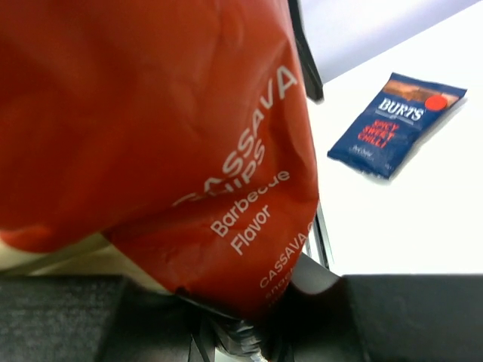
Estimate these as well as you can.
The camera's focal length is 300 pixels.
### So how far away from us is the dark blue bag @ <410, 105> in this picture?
Close to 49.2 centimeters.

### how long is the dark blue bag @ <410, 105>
About 19.0 centimeters.

